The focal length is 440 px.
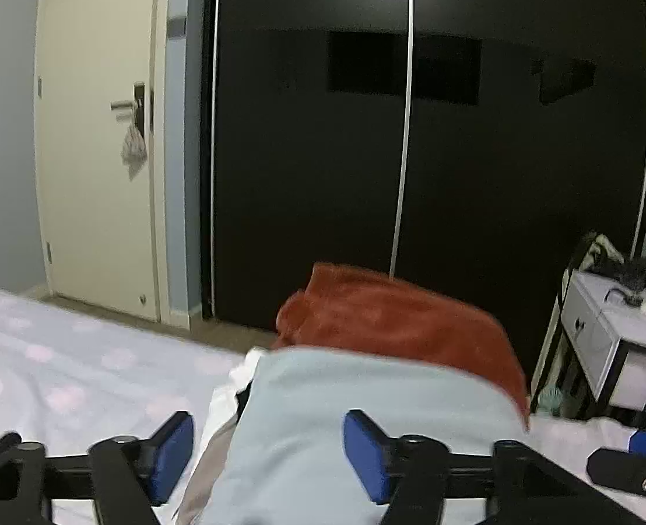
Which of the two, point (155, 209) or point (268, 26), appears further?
point (155, 209)

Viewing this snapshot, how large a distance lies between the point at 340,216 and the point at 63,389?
1.101m

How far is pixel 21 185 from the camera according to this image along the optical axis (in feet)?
5.160

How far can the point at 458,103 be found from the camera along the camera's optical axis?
4.270 feet

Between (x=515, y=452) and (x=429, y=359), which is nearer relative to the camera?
(x=515, y=452)

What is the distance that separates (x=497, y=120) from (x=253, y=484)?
1361 millimetres

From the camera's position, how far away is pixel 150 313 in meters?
1.711

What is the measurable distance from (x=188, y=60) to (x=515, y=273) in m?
1.368

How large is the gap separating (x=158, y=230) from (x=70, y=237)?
49.1cm

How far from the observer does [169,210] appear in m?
1.570

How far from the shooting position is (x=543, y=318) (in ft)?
4.624

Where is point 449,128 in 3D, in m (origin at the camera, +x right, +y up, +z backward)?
(0.417, 0.441, -1.333)

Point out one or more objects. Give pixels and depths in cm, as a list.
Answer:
- white nightstand (641, 335): 68.8 cm
- black sliding wardrobe (414, 130): 136.5 cm
- cream door (99, 148): 154.7 cm
- folded pale blue garment (318, 413): 27.6 cm

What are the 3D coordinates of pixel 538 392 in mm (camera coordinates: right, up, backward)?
(722, -401, -1261)

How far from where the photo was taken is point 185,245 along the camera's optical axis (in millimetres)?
1595

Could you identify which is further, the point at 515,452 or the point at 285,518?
the point at 285,518

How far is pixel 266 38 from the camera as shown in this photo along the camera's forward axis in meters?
1.388

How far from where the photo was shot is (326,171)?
58.20 inches
